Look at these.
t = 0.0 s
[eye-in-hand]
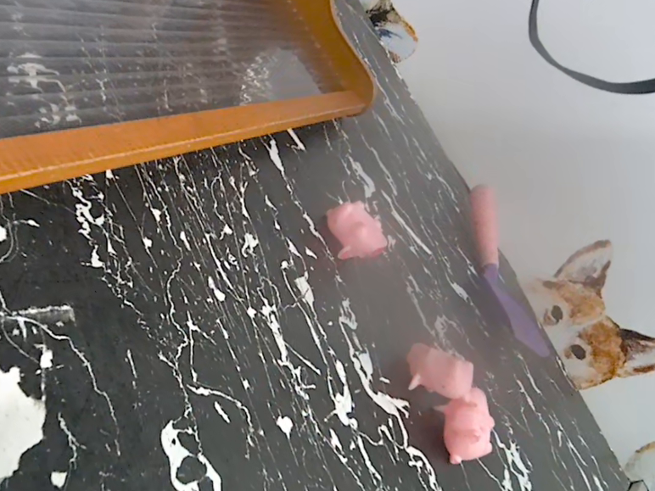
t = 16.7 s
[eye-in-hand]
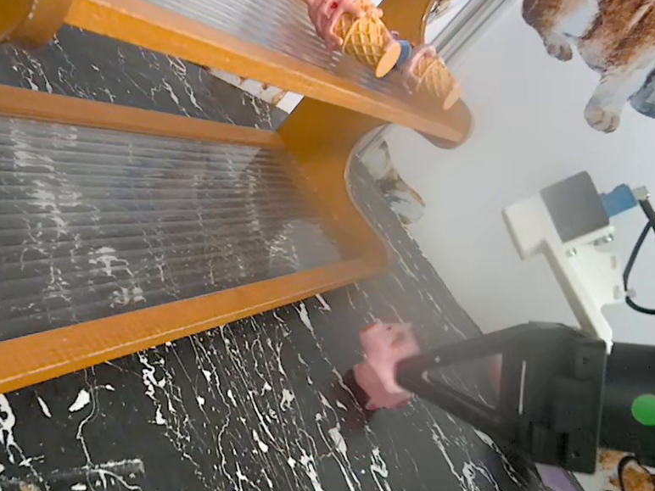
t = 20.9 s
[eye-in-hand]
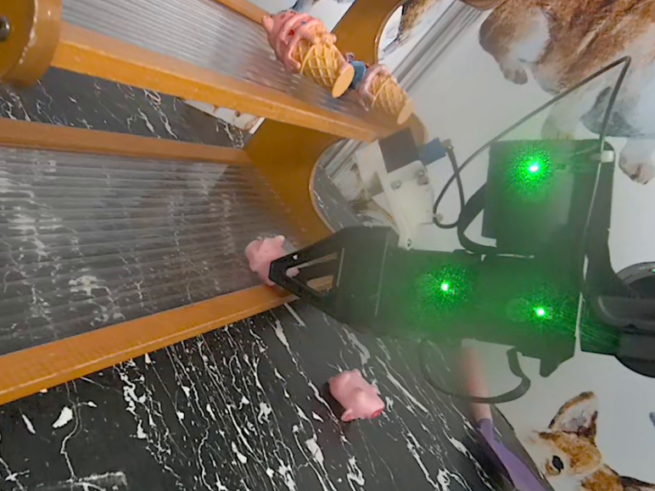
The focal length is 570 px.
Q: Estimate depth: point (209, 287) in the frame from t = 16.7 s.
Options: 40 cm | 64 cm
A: 40 cm
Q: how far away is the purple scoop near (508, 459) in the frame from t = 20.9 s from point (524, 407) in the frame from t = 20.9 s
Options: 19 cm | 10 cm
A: 19 cm
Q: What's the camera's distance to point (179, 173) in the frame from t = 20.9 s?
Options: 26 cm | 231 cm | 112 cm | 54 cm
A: 54 cm
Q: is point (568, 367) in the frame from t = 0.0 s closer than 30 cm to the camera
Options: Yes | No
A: No
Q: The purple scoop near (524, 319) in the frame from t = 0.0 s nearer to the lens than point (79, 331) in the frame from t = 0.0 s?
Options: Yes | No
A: No
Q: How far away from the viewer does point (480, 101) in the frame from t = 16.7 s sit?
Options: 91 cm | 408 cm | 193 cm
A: 91 cm
